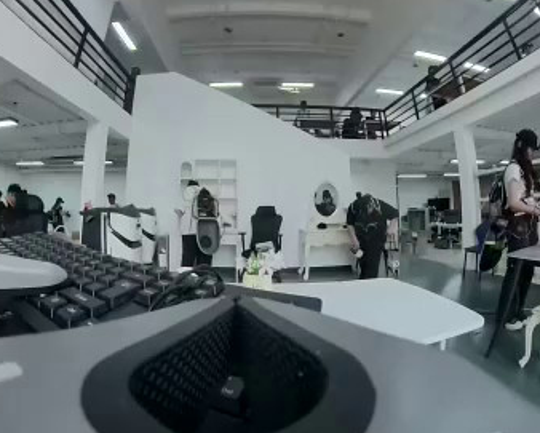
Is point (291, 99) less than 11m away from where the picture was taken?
yes
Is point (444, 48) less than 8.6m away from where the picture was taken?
yes
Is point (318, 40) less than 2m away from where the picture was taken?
no
